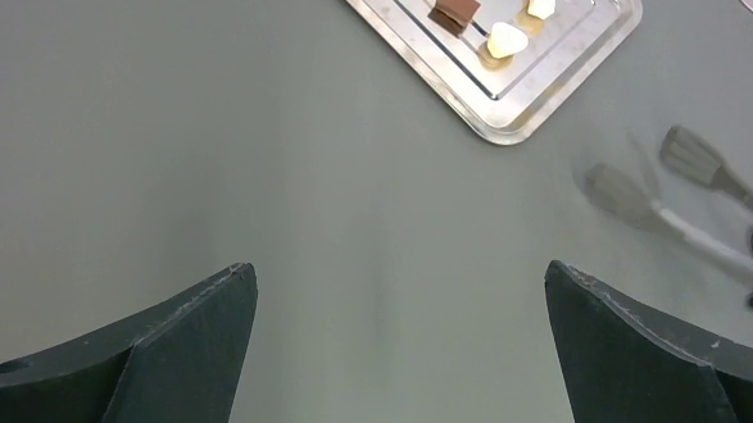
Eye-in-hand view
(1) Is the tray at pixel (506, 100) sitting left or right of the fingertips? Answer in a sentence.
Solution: From the hand's current position, the tray at pixel (506, 100) is to the right.
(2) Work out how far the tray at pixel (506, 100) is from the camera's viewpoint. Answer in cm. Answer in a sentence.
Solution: The camera's distance to the tray at pixel (506, 100) comes out to 44.1 cm.
